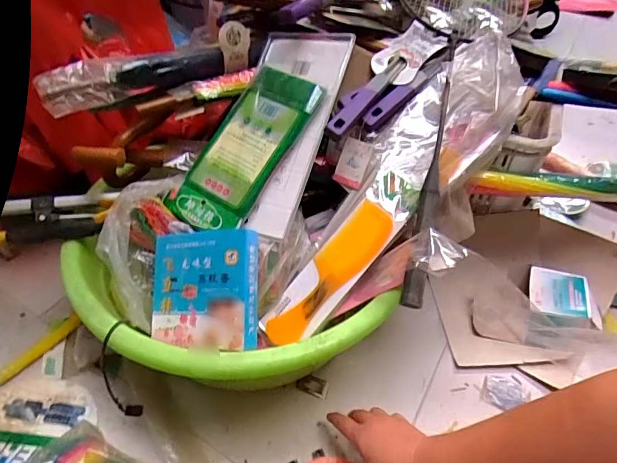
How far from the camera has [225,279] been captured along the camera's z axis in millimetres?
469

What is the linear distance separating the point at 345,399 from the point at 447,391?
6.18 inches

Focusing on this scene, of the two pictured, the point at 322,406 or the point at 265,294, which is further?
the point at 322,406

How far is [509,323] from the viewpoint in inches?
27.98

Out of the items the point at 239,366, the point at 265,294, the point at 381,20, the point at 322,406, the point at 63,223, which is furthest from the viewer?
the point at 381,20

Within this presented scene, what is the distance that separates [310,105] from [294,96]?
28mm

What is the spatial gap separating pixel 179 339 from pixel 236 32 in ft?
1.32

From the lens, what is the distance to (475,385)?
0.64 metres

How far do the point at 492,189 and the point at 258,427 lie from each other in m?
0.49

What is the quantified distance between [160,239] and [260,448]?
1.029 ft

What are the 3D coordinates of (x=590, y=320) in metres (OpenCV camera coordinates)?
(0.433, 0.137, 0.637)

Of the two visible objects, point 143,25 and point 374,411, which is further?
point 143,25

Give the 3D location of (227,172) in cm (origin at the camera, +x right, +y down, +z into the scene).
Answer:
(-10.3, -7.6, 53.3)

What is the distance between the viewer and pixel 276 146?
0.53 metres

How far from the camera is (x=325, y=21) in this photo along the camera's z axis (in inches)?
23.27

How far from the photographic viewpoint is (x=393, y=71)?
564mm

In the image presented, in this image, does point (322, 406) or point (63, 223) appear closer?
point (63, 223)

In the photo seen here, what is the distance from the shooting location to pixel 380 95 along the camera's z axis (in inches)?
21.34

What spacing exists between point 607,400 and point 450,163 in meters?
0.31

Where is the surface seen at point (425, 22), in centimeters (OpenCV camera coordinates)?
(16.9, -30.2, 59.9)

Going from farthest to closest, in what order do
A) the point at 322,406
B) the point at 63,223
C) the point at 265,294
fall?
the point at 322,406
the point at 63,223
the point at 265,294

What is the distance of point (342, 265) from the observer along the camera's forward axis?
0.52 metres

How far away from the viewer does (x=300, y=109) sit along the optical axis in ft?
1.75
